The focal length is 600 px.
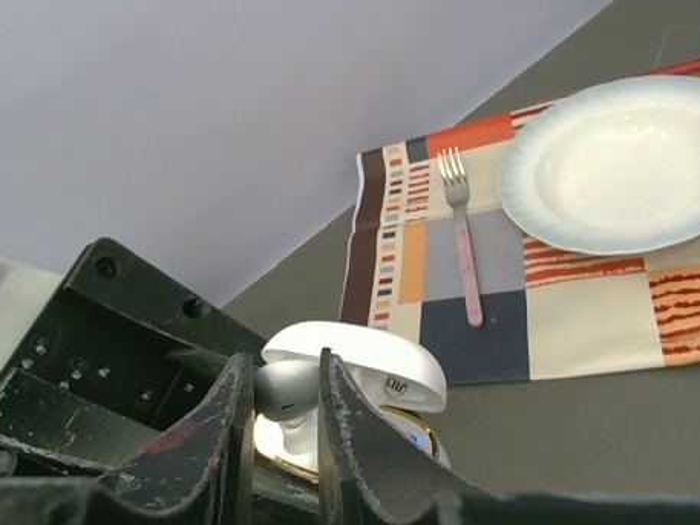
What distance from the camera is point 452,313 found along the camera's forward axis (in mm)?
537

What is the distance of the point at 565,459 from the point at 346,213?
0.36 metres

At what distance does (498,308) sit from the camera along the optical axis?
52.1cm

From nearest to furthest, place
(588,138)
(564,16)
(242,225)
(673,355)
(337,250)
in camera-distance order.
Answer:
(673,355) < (588,138) < (337,250) < (242,225) < (564,16)

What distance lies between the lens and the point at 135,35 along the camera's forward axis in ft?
1.76

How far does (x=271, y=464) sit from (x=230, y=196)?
0.53 metres

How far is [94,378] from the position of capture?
0.647 feet

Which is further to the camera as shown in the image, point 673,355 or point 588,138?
point 588,138

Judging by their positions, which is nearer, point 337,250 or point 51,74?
point 51,74

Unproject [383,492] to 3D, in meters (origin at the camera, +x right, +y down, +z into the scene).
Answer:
(0.004, 0.027, 0.071)

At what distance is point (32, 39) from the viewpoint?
497 millimetres

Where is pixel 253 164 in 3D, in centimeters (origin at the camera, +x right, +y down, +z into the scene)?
(-10.7, -10.8, 66.1)

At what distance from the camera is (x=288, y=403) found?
14.3cm

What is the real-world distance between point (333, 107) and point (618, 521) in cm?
66.9

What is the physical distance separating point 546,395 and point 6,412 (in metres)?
0.38

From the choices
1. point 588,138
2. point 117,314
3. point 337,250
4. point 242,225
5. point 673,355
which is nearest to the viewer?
point 117,314

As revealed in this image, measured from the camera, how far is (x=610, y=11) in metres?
0.73

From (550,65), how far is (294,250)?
36.1 cm

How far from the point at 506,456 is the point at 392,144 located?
1.372 feet

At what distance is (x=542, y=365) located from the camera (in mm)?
471

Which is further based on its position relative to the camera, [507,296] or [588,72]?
[588,72]

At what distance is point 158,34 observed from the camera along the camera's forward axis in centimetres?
54.7

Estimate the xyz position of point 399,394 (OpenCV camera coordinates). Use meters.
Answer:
(0.013, 0.035, 0.158)
